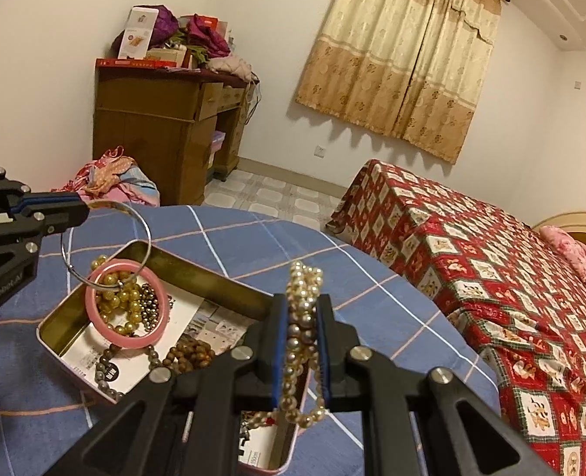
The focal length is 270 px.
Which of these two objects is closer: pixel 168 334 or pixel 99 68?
pixel 168 334

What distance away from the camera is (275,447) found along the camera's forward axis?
0.155 metres

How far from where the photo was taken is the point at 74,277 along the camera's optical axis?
0.213 meters

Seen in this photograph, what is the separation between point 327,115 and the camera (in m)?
2.042

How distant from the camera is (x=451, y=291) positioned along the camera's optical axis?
0.469 metres

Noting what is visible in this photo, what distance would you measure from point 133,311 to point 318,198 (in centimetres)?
212.2

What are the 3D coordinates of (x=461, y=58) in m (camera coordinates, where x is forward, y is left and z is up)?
(1.552, -1.435, 1.536)

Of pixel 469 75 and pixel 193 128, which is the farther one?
pixel 469 75

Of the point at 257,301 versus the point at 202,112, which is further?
the point at 202,112

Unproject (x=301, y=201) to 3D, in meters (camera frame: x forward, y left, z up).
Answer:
(2.107, -0.070, 0.290)

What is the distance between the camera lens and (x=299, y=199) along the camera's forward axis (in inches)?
83.16

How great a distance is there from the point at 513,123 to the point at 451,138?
2.812 feet

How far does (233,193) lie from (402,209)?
1.344m

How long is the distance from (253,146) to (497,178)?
8.132ft

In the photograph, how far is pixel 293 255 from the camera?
0.370 m

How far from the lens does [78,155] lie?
0.948 metres

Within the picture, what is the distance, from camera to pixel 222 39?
1.210 metres
